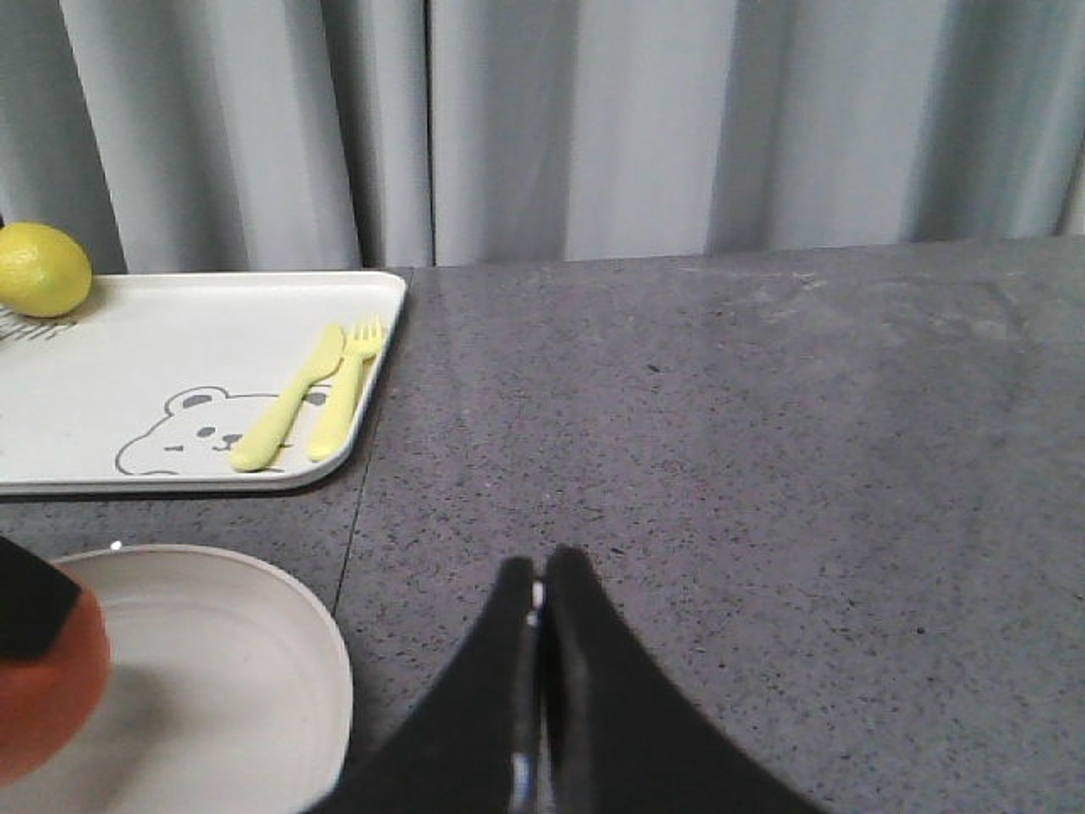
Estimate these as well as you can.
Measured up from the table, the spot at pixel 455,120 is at 11 cm.
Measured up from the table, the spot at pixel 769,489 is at 0 cm.
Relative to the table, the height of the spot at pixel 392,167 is 8 cm.
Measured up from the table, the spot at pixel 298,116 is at 12 cm.
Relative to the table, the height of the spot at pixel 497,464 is 0 cm.
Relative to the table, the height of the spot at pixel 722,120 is 11 cm.
